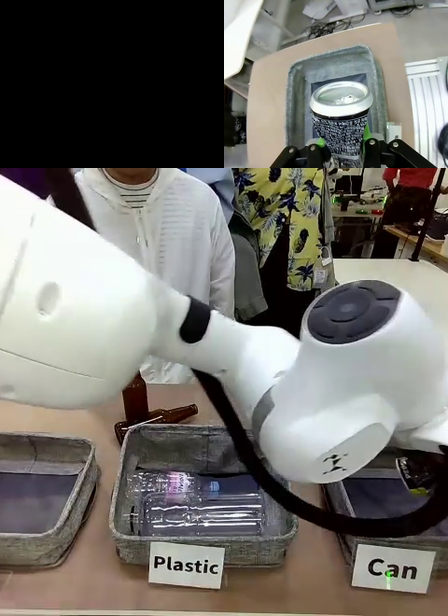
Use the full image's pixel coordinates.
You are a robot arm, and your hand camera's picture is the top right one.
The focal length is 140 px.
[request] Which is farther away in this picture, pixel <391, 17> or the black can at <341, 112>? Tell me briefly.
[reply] That's pixel <391, 17>.
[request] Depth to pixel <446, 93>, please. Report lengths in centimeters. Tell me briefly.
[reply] 38.1 cm or so.
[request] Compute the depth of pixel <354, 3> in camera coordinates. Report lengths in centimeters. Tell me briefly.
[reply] The camera is 133.6 cm from pixel <354, 3>.
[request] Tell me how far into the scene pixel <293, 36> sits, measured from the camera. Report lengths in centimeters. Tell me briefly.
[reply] I'd estimate 166.5 cm.
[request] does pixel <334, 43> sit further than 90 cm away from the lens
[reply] Nope
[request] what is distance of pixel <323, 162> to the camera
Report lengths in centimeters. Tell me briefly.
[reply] Its depth is about 9.0 cm.
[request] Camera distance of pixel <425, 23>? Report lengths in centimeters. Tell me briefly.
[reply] Roughly 115.4 cm.
